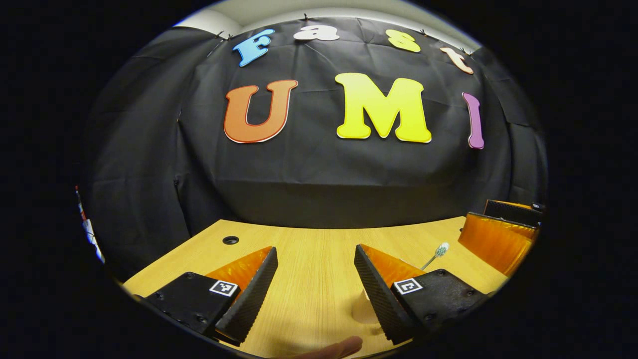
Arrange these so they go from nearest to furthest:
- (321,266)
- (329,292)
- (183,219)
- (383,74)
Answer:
(329,292)
(321,266)
(383,74)
(183,219)

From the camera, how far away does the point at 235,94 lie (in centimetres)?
46.6

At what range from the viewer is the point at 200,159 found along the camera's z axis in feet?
1.549

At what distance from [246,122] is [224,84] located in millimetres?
269

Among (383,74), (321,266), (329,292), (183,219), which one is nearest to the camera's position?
(329,292)

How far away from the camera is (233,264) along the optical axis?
0.326 ft

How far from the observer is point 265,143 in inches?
18.93

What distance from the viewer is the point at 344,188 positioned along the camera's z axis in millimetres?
477

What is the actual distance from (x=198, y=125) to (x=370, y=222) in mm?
749

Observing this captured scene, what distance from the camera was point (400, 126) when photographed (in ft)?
1.437

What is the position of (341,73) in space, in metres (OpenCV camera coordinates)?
(0.086, -0.448, 0.435)

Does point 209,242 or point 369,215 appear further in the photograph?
point 369,215

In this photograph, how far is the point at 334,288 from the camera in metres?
0.233

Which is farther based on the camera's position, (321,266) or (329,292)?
(321,266)

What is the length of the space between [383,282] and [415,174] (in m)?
0.479

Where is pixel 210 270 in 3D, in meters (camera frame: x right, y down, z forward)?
(-0.230, 0.213, 0.236)

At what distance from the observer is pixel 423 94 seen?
0.406 meters

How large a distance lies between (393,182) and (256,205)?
45.4cm

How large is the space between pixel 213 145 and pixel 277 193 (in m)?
0.320

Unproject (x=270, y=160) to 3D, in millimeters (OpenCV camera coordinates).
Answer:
(-147, -81, 483)

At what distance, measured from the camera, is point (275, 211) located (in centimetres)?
50.8

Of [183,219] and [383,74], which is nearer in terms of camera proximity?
[383,74]

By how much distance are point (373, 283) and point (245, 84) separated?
0.718 m
